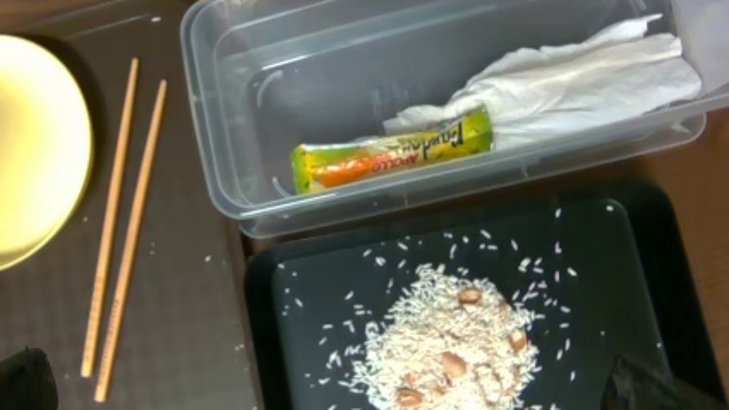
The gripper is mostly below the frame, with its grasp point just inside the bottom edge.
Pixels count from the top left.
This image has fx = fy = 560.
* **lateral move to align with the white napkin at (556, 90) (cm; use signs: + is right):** 15.2
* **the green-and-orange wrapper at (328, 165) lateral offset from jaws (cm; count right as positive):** 0.3
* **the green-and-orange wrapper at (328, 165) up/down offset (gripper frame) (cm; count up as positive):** -6.3
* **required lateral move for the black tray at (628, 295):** right
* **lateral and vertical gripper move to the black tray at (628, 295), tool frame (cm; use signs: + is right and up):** [19.9, -13.7]
